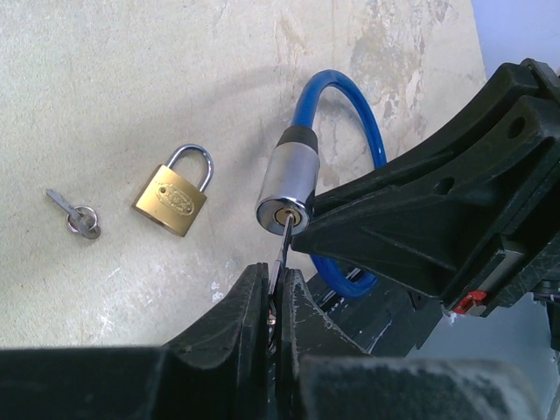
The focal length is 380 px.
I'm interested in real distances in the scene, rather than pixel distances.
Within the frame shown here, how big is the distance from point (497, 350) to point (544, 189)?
1.764ft

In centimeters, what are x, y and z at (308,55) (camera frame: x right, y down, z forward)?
(2.5, -13.3, 32.4)

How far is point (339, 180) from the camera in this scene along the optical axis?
13.63 inches

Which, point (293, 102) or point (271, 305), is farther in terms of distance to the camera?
point (293, 102)

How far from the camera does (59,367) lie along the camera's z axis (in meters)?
0.033

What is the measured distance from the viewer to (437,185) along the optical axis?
0.482ft

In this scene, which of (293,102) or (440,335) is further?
(440,335)

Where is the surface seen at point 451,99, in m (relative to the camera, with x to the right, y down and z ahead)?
(0.227, -0.147, 0.488)

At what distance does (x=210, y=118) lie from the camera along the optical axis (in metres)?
0.264

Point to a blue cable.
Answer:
[355, 91]

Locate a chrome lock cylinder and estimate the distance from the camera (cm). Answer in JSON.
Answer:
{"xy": [287, 179], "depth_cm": 16.1}

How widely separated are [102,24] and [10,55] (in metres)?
0.052

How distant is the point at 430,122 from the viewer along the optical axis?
0.454 metres

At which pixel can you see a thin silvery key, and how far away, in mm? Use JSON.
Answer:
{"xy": [284, 241], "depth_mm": 152}

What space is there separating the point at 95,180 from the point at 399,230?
168mm

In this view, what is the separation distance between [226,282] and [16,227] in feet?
0.424

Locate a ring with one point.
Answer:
(75, 214)

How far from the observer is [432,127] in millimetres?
455

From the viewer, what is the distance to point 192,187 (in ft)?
0.792

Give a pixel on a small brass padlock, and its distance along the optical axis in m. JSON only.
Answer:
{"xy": [171, 194], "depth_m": 0.233}

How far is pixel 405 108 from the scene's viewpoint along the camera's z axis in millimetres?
419

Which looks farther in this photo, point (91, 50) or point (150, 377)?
point (91, 50)
